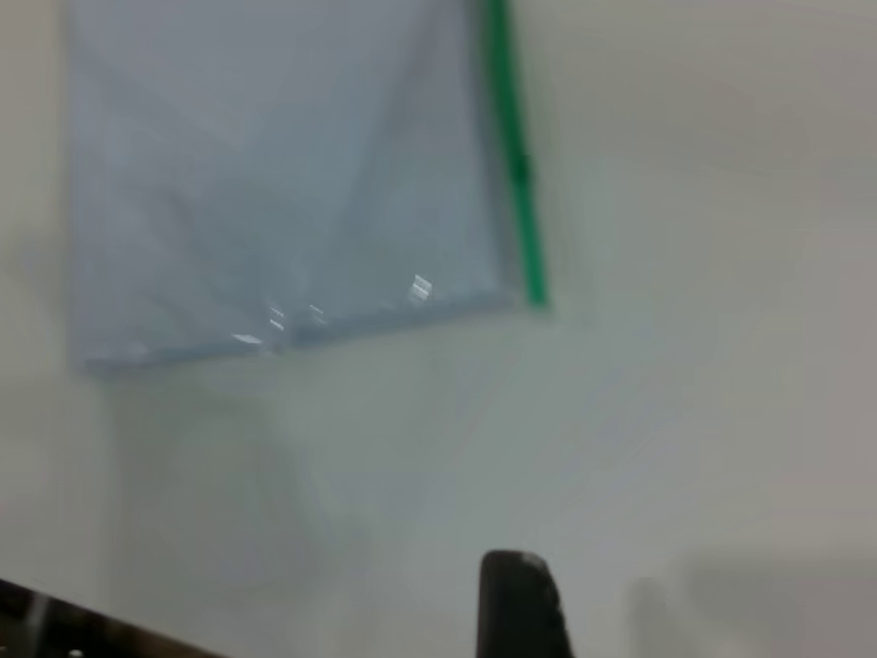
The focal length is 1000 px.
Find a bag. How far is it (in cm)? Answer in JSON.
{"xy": [282, 159], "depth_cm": 48.5}
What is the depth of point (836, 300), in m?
0.405
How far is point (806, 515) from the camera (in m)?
0.392
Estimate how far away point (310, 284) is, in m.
0.469
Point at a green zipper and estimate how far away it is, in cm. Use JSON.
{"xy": [506, 127], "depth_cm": 45.8}
